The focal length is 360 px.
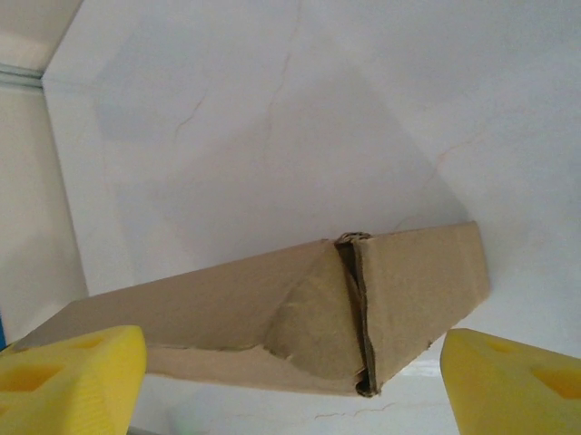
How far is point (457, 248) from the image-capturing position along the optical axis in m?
0.201

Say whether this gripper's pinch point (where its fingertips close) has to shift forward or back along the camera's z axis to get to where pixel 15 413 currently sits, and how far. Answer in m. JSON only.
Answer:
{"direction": "back", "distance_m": 0.039}

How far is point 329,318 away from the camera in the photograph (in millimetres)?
116

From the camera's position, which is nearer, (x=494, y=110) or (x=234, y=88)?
(x=494, y=110)

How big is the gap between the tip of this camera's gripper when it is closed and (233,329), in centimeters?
2.9

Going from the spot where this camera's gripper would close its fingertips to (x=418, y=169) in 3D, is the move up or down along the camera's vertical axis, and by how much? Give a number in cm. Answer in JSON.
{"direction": "up", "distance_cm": 6.9}

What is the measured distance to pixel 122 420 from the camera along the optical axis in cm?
8.4

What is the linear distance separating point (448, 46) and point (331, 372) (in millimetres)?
225

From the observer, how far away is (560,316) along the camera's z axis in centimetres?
21.2

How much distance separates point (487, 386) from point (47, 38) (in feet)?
2.813

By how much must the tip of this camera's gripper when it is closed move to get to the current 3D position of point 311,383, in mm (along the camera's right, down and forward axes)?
(6, 19, 19)

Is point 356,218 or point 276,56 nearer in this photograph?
point 356,218

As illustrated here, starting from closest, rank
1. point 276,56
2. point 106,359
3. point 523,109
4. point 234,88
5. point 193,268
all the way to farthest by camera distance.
point 106,359, point 523,109, point 276,56, point 234,88, point 193,268

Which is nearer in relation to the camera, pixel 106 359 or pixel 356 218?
pixel 106 359

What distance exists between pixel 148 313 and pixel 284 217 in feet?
0.614

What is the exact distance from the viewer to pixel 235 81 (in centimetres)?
36.7

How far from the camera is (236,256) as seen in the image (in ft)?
1.299

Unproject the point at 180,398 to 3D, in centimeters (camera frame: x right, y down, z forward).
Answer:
(-15.6, 26.1, 51.0)

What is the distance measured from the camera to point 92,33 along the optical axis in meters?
0.563

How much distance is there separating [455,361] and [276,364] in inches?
1.95

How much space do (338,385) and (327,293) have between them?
0.097ft

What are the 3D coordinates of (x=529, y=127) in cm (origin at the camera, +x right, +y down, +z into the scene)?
(14.4, -5.4, 21.2)

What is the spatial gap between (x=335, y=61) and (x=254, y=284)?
0.734 feet

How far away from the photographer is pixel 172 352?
13.1 cm

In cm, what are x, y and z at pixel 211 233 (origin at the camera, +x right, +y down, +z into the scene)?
(-9.1, 1.9, 42.1)

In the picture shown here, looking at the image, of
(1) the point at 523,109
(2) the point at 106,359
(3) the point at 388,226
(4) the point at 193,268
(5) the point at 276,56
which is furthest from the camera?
(4) the point at 193,268

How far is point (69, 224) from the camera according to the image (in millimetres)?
751
